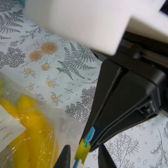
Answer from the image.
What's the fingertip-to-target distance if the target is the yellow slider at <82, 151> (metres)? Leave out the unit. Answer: 0.002
